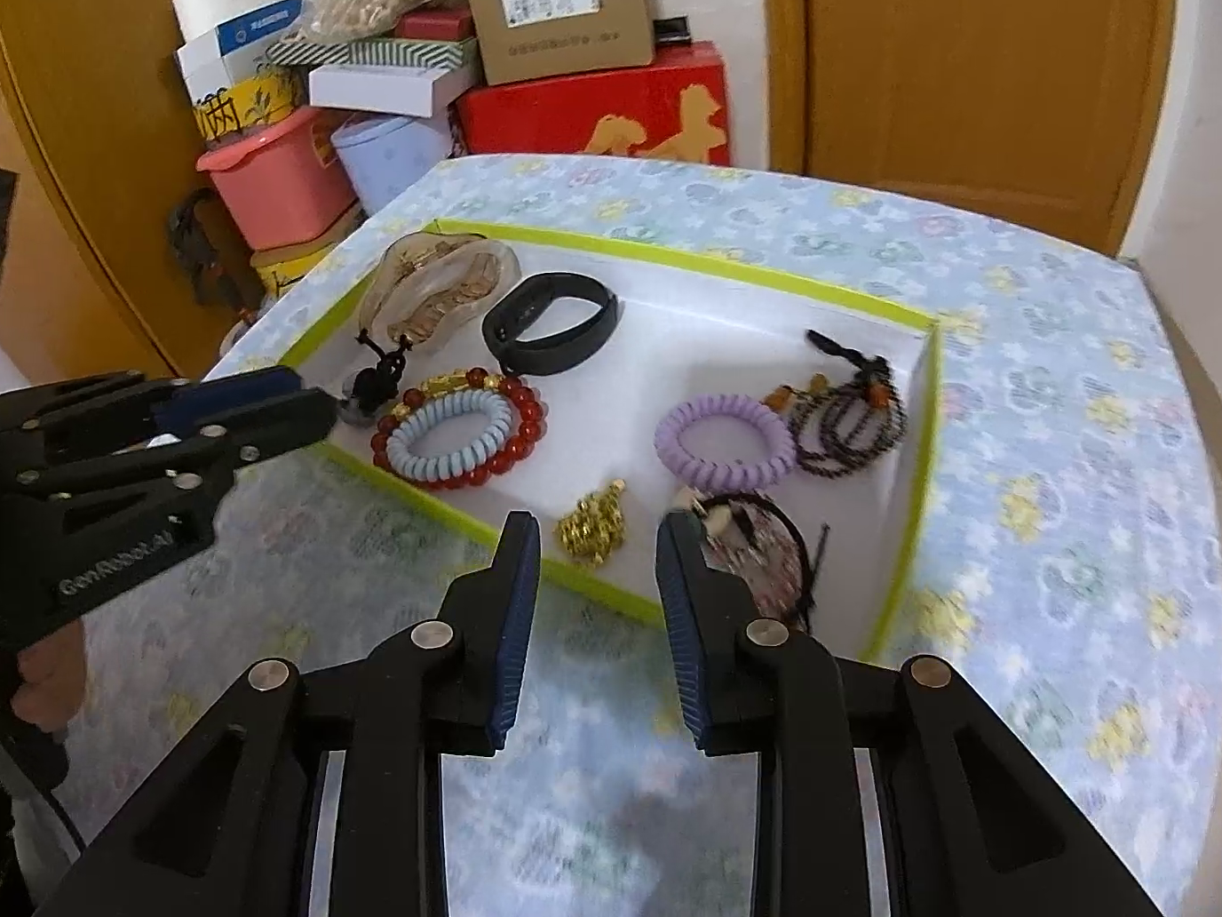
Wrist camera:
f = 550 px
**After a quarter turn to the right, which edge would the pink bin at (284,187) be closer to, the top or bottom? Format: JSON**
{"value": "top"}

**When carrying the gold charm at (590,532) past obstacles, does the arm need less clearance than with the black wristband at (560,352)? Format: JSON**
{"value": "yes"}

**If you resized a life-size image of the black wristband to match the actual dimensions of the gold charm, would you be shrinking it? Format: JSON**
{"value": "yes"}

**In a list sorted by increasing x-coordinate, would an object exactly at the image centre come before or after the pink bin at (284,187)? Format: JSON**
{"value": "after"}

